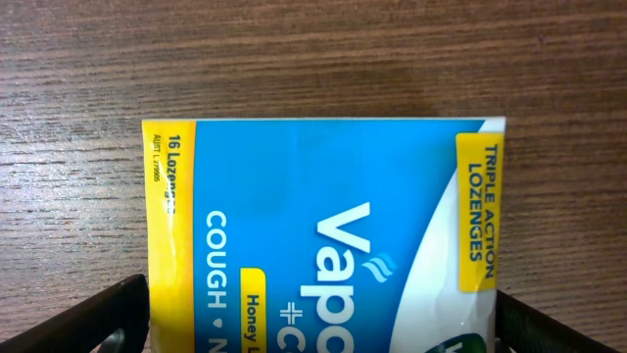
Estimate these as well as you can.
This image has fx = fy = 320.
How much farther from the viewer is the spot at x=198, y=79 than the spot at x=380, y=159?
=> 3.6 cm.
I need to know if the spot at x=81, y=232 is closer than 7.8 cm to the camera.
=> No.
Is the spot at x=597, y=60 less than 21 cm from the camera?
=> Yes.
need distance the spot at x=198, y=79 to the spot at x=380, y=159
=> 6.8 cm.
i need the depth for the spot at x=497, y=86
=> 10.4 cm.
